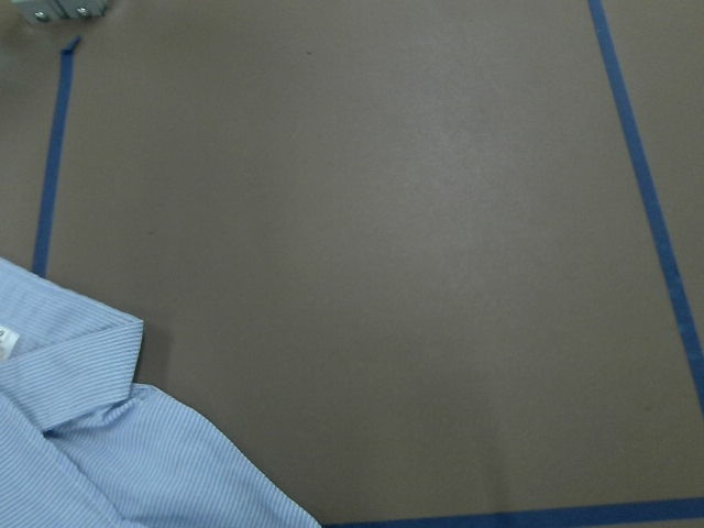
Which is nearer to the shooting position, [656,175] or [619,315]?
[619,315]

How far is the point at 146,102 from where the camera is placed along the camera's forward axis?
0.370 metres

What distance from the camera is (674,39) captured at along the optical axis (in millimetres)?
363

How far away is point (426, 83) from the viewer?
0.363m

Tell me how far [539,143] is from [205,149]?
0.229 meters

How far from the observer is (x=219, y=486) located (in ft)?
0.917

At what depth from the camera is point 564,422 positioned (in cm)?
28.3

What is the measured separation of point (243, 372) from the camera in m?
0.301

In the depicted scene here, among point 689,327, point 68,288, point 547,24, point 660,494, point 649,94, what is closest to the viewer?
point 660,494

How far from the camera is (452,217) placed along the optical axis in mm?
328

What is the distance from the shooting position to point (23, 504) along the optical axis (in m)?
0.281

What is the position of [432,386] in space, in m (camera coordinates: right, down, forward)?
(0.046, 0.072, 0.293)

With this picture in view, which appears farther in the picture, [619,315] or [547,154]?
[547,154]

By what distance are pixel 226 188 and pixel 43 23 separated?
21.6cm

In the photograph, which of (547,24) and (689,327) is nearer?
(689,327)

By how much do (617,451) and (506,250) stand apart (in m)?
0.128

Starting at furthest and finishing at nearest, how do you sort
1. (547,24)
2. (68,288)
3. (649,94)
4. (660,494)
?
(547,24), (649,94), (68,288), (660,494)

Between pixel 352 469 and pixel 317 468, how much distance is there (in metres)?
0.020

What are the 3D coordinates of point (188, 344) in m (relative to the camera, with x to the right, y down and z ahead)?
(-0.100, 0.050, 0.309)

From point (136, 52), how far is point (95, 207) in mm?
130

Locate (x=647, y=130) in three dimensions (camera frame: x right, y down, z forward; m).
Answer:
(0.197, -0.089, 0.340)

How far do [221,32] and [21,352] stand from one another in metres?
0.265

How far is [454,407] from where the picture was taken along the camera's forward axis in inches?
11.36
